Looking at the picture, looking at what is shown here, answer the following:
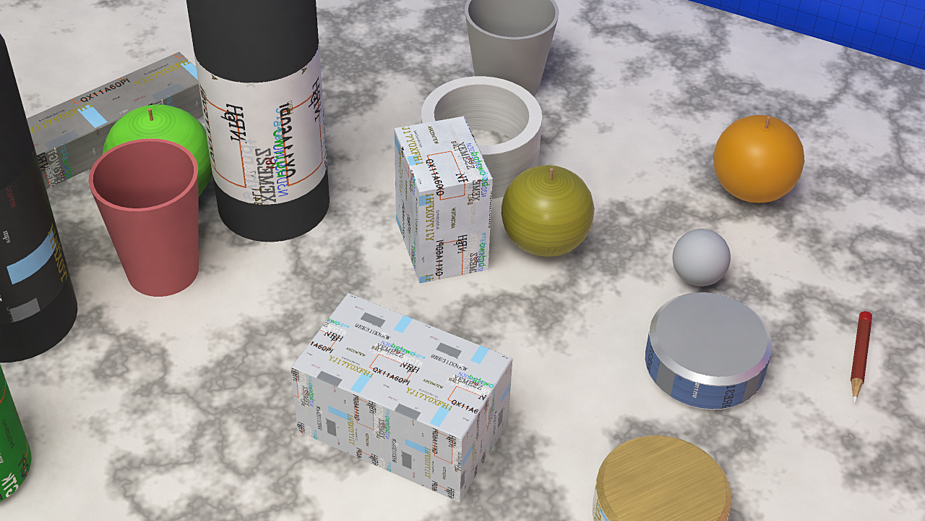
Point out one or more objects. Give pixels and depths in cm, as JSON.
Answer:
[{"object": "box", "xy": [402, 395], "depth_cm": 84.5}, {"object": "cup", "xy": [511, 52], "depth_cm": 110.3}]

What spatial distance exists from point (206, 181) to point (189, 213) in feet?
0.307

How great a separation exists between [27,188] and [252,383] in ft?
0.660

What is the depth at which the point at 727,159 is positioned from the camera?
1.044 metres

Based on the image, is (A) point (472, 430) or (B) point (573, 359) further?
(B) point (573, 359)

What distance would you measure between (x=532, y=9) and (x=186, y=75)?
0.297 m

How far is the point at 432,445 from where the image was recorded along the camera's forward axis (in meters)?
0.843

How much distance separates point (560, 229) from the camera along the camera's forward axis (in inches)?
38.85

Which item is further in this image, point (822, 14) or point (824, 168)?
point (822, 14)

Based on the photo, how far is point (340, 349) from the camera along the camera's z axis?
2.855ft

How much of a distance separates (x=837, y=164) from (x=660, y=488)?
0.395 m

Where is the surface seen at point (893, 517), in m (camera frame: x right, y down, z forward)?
(0.280, 0.166, 0.873)

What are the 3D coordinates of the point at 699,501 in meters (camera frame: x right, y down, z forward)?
(0.147, 0.150, 0.836)

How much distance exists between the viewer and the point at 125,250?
37.61 inches

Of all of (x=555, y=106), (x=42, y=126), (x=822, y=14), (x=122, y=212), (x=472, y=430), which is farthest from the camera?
(x=822, y=14)

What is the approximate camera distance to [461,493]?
0.869 meters

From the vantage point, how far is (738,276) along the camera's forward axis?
40.13 inches

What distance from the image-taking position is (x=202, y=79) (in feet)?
3.099
